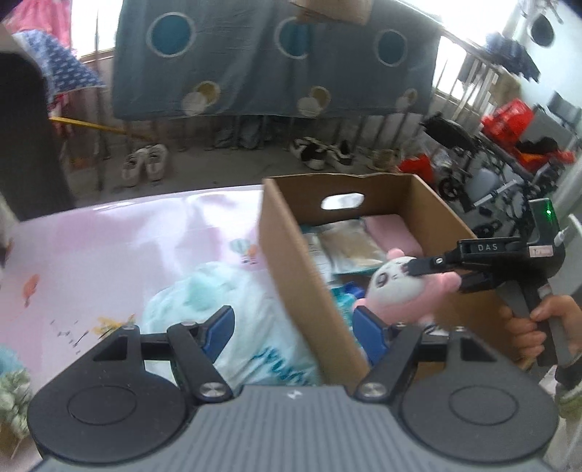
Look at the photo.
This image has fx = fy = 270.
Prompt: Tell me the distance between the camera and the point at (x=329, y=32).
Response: approximately 37.9 inches

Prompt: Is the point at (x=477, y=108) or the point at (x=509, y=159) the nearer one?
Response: the point at (x=509, y=159)

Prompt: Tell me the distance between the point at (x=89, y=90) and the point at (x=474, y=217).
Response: approximately 91.8 inches

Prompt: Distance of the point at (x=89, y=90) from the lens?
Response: approximately 34.3 inches

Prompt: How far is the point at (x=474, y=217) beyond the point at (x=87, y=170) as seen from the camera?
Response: approximately 16.2 inches

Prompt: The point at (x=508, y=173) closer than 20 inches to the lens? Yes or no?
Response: no

